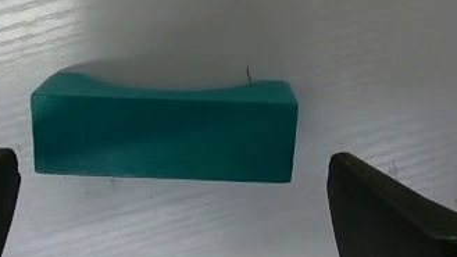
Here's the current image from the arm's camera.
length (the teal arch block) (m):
0.074
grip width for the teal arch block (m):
0.025
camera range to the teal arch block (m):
0.155
